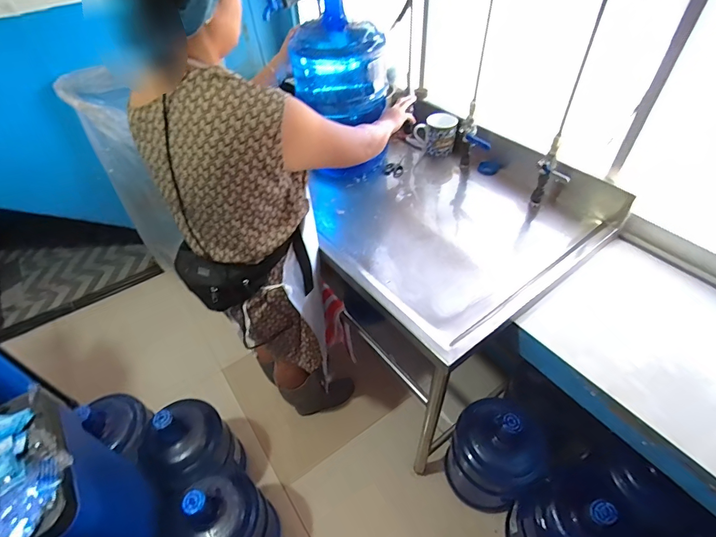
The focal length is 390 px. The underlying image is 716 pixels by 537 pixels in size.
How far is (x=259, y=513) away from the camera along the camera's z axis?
1.110 meters

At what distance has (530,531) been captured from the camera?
1057mm

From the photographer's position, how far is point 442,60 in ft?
4.179

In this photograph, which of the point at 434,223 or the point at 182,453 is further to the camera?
the point at 434,223

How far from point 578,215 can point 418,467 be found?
0.941 metres

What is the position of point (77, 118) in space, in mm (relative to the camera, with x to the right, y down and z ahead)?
(-1097, -586, 1529)

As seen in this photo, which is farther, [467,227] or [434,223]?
[434,223]

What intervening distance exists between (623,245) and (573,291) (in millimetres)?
186

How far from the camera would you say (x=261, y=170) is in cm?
68.6

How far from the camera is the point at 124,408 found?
1.237 metres

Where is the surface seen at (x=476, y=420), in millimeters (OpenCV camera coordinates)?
(357, 461, 1191)

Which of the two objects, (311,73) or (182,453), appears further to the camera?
(182,453)

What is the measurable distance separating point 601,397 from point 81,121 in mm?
1871

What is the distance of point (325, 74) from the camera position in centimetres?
95.4

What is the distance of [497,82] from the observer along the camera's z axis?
1143 millimetres

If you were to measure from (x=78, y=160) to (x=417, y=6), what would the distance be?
144.0 centimetres

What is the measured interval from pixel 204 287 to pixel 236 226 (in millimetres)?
208

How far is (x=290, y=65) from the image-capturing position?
105.7cm

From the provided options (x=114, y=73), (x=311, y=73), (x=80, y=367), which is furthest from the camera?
(x=80, y=367)

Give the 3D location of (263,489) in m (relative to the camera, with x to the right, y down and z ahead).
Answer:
(-0.346, 0.814, 1.426)

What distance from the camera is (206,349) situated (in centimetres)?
180.3

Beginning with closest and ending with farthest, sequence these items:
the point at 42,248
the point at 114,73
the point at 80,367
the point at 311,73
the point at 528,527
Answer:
the point at 311,73 → the point at 528,527 → the point at 114,73 → the point at 80,367 → the point at 42,248

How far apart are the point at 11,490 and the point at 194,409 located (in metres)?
0.534
